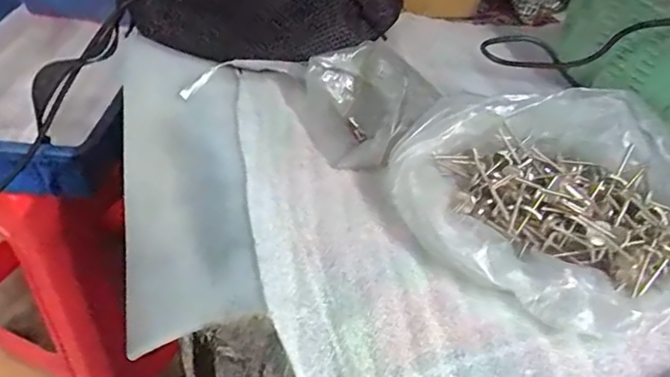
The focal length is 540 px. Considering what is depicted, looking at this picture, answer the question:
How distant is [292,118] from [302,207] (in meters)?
0.105

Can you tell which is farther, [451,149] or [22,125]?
[22,125]

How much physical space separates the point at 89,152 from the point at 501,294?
0.414 metres

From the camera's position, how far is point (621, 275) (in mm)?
305

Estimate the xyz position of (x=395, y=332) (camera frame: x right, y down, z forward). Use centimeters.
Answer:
(3.2, 7.6, 28.4)

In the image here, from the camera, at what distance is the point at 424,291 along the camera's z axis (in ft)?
1.003

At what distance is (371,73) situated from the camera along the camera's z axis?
1.445 feet

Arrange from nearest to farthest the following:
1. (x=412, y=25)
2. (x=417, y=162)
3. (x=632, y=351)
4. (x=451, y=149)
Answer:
(x=632, y=351) < (x=417, y=162) < (x=451, y=149) < (x=412, y=25)

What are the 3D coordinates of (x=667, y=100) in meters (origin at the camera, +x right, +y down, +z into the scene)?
(0.259, -0.069, 0.411)

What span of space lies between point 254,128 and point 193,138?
0.045 metres

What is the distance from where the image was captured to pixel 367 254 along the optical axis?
32.5cm

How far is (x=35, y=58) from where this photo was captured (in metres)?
0.830

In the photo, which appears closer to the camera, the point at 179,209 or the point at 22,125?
the point at 179,209

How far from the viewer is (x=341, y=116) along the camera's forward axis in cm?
43.0

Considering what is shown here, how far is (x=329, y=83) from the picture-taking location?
44.3cm

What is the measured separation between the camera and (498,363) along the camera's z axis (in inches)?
10.70

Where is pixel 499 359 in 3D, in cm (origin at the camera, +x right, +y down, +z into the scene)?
(8.5, 8.8, 27.4)

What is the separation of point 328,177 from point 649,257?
0.676 ft

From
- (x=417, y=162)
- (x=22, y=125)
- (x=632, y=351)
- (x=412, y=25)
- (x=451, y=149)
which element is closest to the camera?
(x=632, y=351)

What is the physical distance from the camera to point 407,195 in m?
0.338

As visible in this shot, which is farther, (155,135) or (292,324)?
(155,135)

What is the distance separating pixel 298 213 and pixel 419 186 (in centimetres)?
7.9

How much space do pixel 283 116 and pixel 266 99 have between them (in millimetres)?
25
